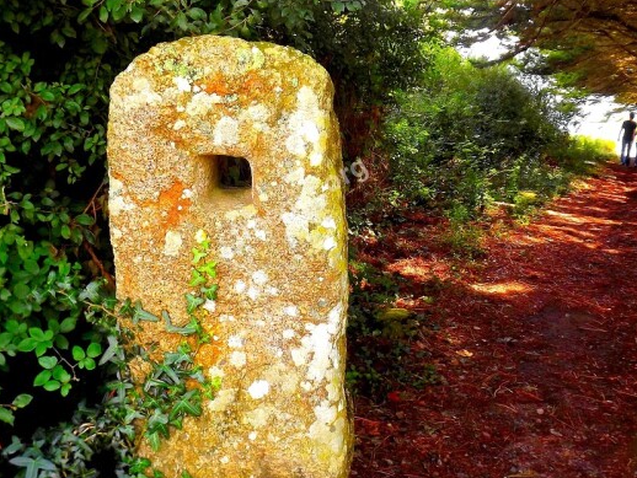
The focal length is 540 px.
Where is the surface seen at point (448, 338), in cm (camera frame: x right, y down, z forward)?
(136, 104, 560)

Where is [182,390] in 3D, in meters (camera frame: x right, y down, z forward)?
(-0.62, 0.70, 2.49)

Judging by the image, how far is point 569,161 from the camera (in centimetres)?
1735

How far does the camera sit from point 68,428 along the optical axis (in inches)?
102

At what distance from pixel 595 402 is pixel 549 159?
1333 centimetres

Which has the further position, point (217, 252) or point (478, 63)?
point (478, 63)

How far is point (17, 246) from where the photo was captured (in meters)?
2.62

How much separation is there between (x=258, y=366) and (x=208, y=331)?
11.3 inches

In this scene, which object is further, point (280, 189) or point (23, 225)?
point (23, 225)

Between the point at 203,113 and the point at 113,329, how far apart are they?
3.50ft

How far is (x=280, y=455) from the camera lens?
2519 millimetres

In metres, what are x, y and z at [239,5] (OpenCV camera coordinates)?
(-0.43, -1.27, 2.96)

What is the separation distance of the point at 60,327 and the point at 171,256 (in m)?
0.65

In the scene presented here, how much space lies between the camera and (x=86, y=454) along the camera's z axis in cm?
249

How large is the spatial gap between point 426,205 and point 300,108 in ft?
25.9

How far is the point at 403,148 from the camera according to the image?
400 inches

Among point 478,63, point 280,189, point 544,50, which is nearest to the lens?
point 280,189

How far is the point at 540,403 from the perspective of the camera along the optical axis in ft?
14.3

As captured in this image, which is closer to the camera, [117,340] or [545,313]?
[117,340]

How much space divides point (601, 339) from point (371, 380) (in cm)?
254

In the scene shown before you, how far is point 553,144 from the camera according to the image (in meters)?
16.7

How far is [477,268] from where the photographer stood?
769cm

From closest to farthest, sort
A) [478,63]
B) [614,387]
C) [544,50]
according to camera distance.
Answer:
[614,387] < [478,63] < [544,50]
